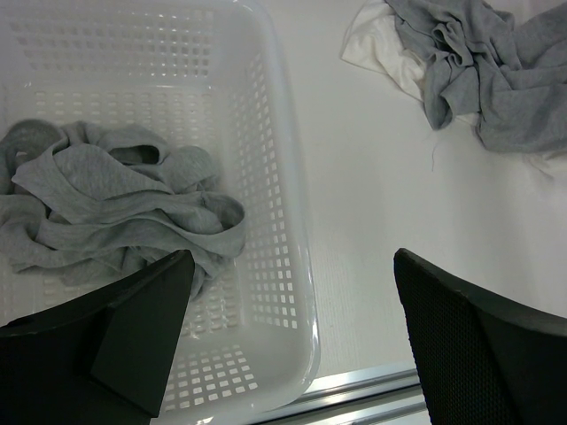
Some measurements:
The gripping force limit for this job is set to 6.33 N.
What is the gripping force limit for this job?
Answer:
6.33 N
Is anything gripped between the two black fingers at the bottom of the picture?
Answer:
No, the two fingers are apart with nothing held between them.
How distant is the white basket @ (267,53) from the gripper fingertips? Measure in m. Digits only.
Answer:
0.223
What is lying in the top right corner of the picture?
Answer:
It is a crumpled pile of grey and white cloth.
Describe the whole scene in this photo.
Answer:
A white plastic basket with a perforated pattern stands on the left with crumpled grey fabric inside it. To its right is a pale, mostly clear surface with more grey and white cloth at the top right. Two dark gripper fingers reach in from the bottom of the view.
